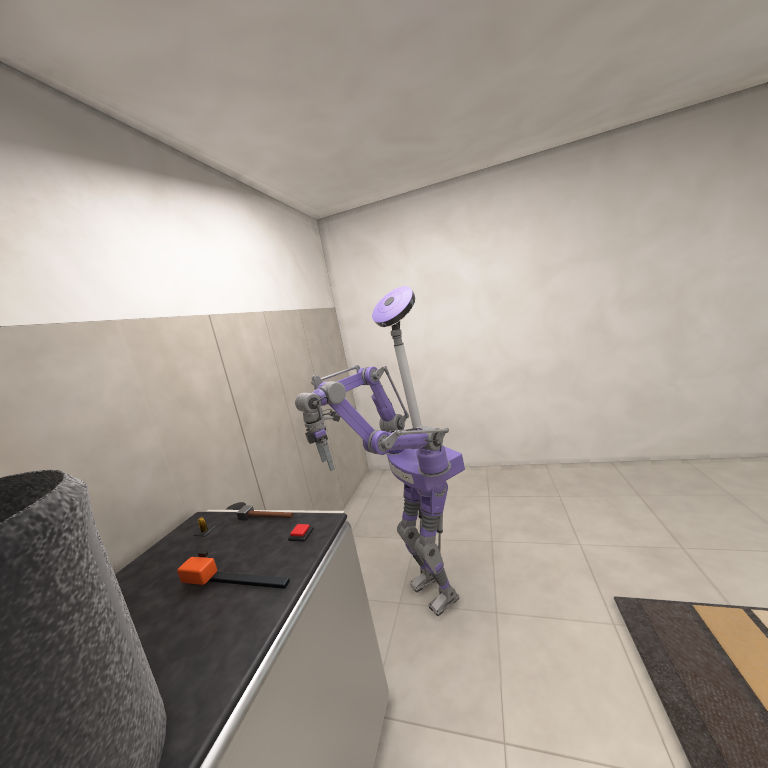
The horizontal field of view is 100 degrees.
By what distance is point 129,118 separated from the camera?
1.392 meters

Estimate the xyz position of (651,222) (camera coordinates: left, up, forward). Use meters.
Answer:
(-2.047, 1.236, 2.441)

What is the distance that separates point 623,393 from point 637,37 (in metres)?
2.319

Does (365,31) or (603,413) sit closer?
(365,31)

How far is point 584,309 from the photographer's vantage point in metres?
2.703

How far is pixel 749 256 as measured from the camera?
2339 mm

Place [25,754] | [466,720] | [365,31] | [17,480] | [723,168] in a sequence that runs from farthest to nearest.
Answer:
[723,168] → [466,720] → [365,31] → [17,480] → [25,754]

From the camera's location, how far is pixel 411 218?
9.484 feet

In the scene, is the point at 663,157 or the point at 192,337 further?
the point at 663,157

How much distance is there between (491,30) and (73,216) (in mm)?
1785

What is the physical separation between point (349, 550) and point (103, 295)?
138.9 centimetres

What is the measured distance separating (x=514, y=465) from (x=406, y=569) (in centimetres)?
161.3

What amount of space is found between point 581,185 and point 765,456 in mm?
2670

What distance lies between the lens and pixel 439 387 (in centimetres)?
320.9

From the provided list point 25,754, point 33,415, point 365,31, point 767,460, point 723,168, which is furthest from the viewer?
point 767,460

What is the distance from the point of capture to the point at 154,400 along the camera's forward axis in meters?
1.404

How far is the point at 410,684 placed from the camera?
1.483 metres

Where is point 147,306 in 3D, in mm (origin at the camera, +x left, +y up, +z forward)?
(1054, 345, 1422)

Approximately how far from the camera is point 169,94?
1304 millimetres

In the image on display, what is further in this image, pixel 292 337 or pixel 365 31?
pixel 292 337

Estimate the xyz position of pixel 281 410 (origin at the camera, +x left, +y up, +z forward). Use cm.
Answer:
(72.4, -18.7, 225.4)

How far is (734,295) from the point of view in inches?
95.12

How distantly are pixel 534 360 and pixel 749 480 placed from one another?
173.0 centimetres
